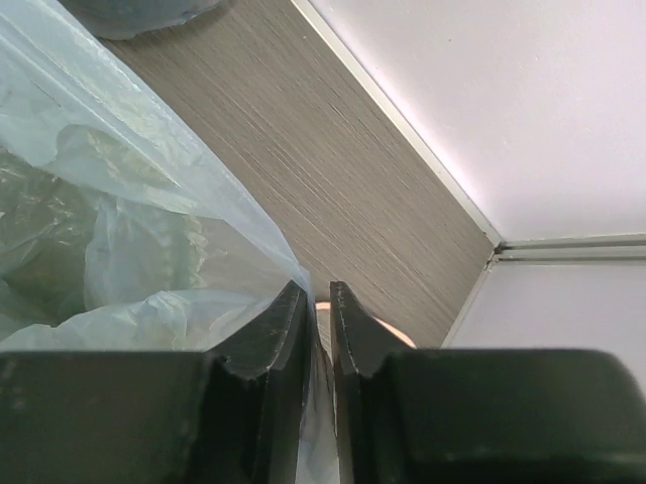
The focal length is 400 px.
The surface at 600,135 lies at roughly 43.9 cm from the camera.
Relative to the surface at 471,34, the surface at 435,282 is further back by 15.4 cm.
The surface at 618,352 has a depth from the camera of 45.7 cm.
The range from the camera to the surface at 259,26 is 47.2 cm.
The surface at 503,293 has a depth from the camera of 63.9 cm.
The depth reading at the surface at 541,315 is 56.3 cm.
